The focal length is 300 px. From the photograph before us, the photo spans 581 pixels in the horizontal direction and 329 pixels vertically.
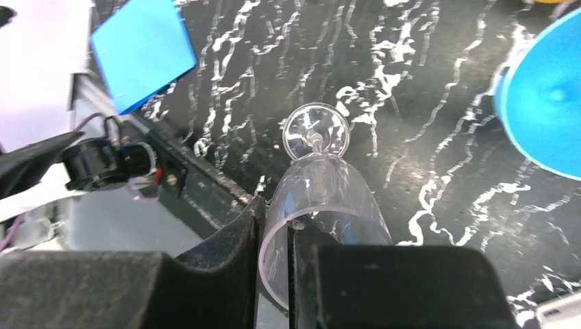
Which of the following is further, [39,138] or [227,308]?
[39,138]

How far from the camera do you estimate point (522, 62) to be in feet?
0.483

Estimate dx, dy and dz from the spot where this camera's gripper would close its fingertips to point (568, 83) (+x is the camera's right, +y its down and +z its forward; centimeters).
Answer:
(20.8, -7.8, 6.3)

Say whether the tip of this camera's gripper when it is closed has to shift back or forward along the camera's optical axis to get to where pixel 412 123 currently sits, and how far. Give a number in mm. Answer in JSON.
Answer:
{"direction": "forward", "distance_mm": 177}

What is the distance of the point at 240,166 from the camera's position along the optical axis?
1.540 ft

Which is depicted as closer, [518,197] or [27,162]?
[27,162]

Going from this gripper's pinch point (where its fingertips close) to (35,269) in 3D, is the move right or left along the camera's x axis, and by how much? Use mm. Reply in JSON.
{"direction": "left", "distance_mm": 20}

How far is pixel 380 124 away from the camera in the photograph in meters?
0.344

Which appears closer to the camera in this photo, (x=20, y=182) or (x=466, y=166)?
(x=20, y=182)

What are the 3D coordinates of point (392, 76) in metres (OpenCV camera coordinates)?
(0.112, -0.101, 0.327)

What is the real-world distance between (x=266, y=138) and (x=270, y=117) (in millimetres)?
32

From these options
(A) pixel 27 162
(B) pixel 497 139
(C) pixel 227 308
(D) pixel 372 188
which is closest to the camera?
(C) pixel 227 308

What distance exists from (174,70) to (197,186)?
0.201 metres

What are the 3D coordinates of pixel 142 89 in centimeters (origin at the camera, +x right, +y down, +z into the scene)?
(-27.1, -14.2, 53.8)

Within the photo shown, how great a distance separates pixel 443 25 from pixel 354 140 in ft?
0.490

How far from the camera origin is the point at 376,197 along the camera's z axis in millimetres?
364

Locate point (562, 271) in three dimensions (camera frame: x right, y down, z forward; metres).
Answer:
(0.261, 0.100, 0.283)

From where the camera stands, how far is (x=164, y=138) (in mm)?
553

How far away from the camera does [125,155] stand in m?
0.513

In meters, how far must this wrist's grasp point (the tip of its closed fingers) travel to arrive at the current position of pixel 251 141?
0.308

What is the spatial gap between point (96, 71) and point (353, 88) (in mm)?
578

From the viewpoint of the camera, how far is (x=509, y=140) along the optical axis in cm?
28.4

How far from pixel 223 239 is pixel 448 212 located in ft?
1.004

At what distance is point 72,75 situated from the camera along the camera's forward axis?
2.185 ft

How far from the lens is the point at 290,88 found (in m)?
0.395

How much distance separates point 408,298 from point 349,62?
0.351 m

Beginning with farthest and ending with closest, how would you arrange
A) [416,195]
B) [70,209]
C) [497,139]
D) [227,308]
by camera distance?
[70,209] → [416,195] → [497,139] → [227,308]
